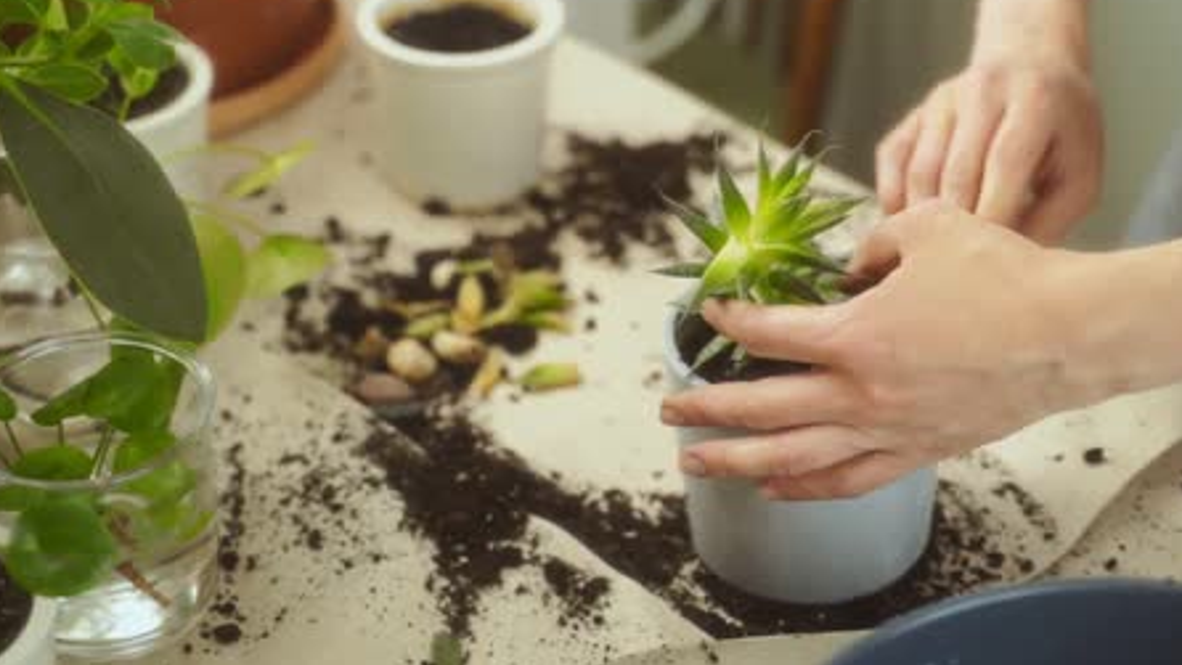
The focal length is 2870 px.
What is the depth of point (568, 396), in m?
1.047
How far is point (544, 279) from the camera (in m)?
1.095
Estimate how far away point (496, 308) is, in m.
1.083
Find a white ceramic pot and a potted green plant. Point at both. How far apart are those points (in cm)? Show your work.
White ceramic pot: at (801, 528), depth ≈ 94.5 cm
Potted green plant: at (700, 358), depth ≈ 93.4 cm
Offset across the image ≈ 6.5 cm
Depth offset = 94.5 − 93.4 = 1.1 cm
Distance = √(offset across the image² + depth offset²) = √(6.5² + 1.1²) = 6.6 cm
